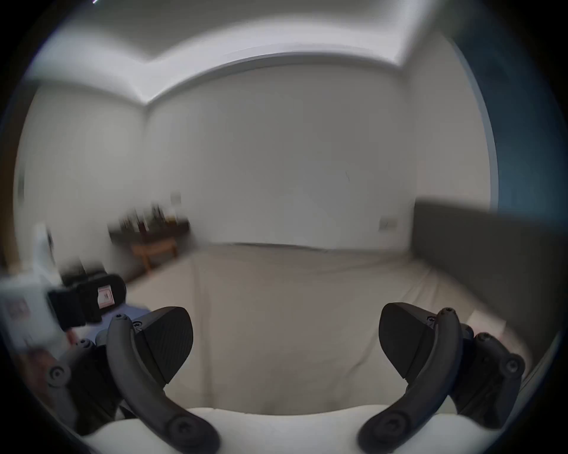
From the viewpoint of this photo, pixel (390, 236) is 1.3 m away.
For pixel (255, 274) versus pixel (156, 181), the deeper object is pixel (156, 181).
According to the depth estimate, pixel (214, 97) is 1.3 m from the camera.
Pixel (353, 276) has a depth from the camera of 0.8 m.
